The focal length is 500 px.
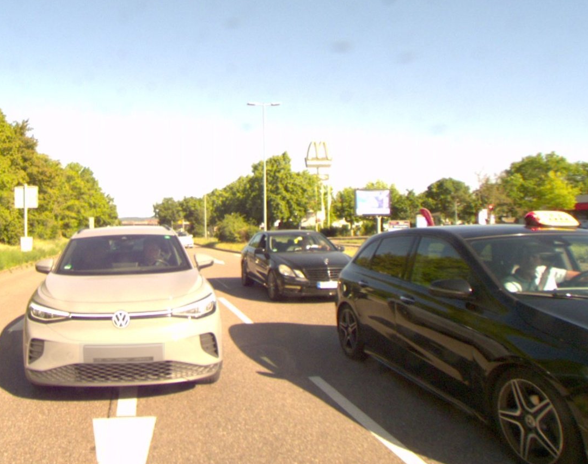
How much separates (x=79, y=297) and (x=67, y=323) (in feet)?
1.83

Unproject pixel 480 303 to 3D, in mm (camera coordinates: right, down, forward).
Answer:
(1500, 631, 5064)

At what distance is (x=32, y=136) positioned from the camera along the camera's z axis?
1601 inches

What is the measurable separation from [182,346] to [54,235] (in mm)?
55960

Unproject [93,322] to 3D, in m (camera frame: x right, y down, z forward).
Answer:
(-1.70, 0.77, 3.92)

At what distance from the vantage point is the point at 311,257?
11233 mm

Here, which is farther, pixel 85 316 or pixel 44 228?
pixel 44 228

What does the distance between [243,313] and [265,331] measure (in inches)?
67.4

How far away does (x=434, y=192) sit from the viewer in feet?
249

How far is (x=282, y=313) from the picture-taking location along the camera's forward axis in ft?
32.1

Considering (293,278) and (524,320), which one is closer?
(524,320)

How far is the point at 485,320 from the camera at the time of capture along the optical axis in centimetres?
406

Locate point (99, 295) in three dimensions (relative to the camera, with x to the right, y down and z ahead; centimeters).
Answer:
(-191, 63, 457)

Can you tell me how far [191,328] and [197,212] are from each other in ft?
218

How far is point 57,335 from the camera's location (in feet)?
13.0

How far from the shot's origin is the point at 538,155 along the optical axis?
250 ft

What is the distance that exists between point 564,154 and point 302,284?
79.7 meters

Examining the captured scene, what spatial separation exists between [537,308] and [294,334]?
3.61m

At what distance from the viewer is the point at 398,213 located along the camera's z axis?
7228 centimetres

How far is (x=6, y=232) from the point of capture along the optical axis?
3395 cm

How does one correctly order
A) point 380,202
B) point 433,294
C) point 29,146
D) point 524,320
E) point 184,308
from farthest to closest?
1. point 380,202
2. point 29,146
3. point 433,294
4. point 184,308
5. point 524,320

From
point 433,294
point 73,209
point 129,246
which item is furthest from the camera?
point 73,209
